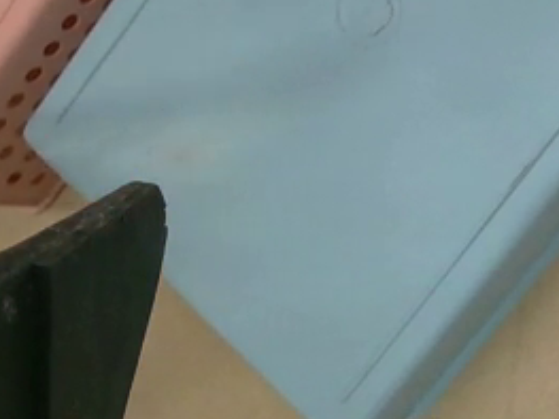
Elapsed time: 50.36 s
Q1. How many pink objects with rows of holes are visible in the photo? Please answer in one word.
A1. One

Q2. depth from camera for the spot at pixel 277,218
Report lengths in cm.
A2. 32.2 cm.

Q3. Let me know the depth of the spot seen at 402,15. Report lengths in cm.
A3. 29.8 cm.

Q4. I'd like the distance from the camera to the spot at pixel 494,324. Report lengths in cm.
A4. 35.5 cm.

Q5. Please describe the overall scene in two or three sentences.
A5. A large, smooth, light blue object with straight grooves near its edges lies at an angle on a tan surface. Part of a pink object with rows of round holes appears in the upper left corner. A dark, worn-looking gripper finger extends into view from the lower left.

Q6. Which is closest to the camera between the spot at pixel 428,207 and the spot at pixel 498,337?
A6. The spot at pixel 428,207.

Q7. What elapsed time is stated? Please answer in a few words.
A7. 50.36 seconds

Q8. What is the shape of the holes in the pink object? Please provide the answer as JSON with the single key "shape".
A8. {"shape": "round"}

